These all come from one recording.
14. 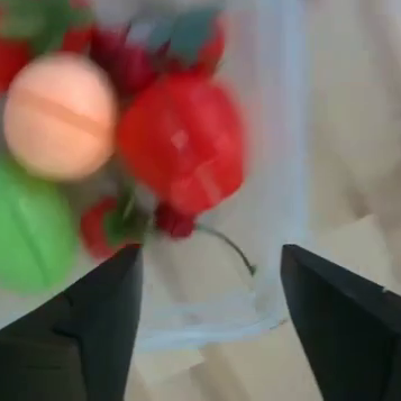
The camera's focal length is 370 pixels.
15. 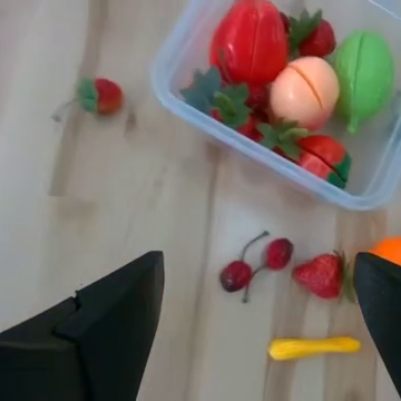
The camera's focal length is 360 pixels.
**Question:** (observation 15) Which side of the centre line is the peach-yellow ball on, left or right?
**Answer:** right

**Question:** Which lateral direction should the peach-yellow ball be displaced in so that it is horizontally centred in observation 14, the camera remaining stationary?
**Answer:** right

